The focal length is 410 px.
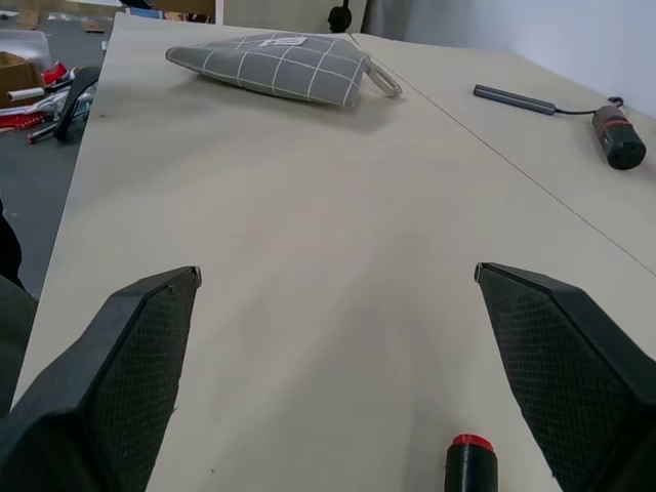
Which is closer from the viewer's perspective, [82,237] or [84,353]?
[84,353]

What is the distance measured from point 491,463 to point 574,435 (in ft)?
0.33

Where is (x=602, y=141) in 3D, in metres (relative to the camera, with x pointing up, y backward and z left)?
(0.126, -0.490, -0.342)

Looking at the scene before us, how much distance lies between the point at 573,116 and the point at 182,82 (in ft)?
1.82

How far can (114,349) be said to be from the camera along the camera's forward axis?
6.2cm

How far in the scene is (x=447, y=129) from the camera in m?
0.48

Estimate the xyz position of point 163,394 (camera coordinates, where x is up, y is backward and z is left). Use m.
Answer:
(-0.029, -0.079, 0.031)

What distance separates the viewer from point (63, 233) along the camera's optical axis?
0.24m

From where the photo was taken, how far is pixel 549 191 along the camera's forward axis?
15.28 inches

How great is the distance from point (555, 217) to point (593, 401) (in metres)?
0.33

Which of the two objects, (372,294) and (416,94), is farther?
(416,94)

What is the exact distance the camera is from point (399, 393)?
186mm

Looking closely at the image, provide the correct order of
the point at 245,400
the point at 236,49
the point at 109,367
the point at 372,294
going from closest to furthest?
the point at 109,367, the point at 245,400, the point at 372,294, the point at 236,49

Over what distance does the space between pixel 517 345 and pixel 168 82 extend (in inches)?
19.55

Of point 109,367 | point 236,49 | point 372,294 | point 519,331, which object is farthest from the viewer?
point 236,49

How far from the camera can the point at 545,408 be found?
0.07m

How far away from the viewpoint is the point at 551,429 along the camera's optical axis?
7.2cm

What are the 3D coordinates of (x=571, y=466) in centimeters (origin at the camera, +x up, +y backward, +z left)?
(-3.7, -6.7, -4.2)

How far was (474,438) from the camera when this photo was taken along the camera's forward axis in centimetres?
15.4

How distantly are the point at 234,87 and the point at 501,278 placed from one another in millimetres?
467

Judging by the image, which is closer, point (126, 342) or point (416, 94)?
point (126, 342)

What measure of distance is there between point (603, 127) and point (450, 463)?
522mm

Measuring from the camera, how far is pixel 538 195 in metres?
0.38
